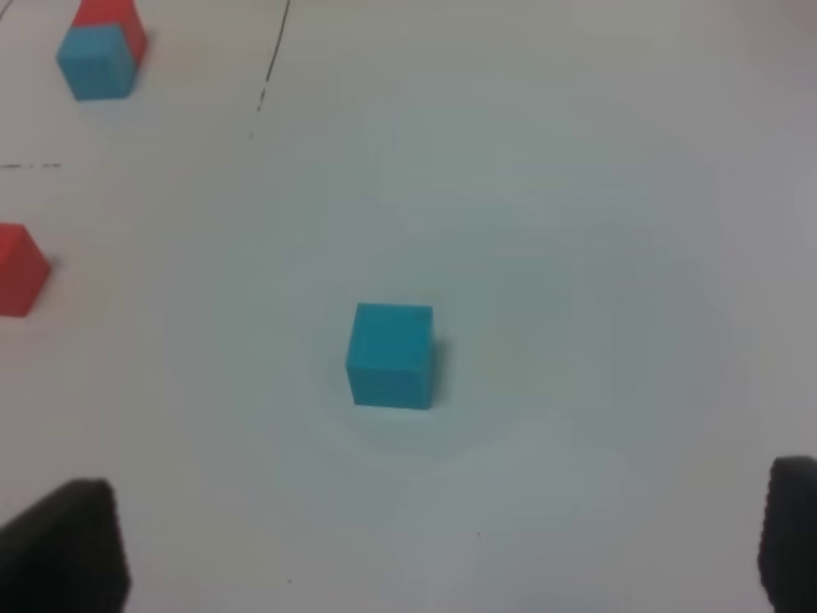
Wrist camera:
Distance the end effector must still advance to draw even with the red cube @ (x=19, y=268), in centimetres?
33.1
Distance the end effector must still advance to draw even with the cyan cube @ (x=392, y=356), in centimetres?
24.6
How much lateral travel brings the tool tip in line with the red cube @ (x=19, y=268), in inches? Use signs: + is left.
8.5
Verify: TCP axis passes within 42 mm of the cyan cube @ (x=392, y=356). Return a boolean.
false
